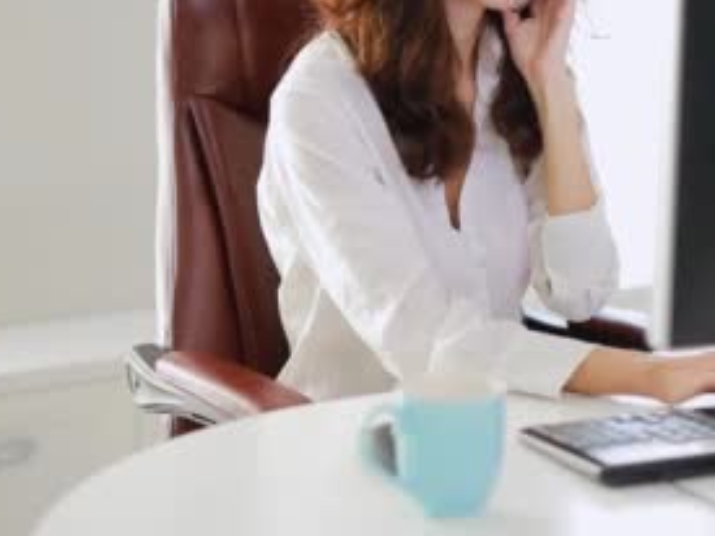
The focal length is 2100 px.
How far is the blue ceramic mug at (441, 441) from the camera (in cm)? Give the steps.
Edges: (361, 450), (504, 450)
Actual size: about 10.4 cm
Size in the image = 504 - 361 = 143 px
Distance from the camera = focal length * actual size / size in the image = 2100 * 10.4 / 143 = 152.7 cm
